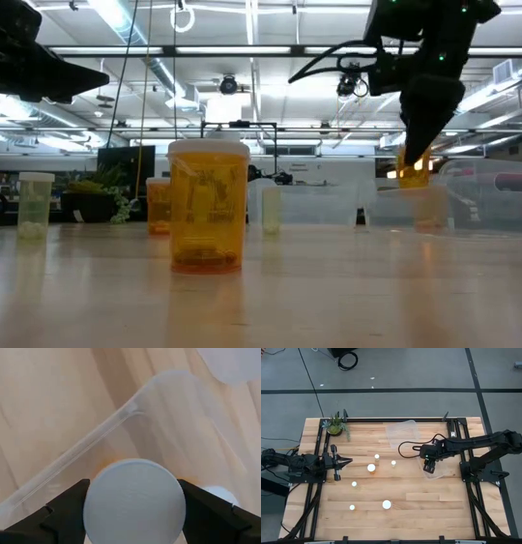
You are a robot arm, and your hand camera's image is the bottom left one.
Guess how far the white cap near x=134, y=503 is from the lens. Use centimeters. 8.1
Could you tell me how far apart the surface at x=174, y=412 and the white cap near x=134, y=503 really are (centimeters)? 15.2
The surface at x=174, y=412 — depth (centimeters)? 21.6
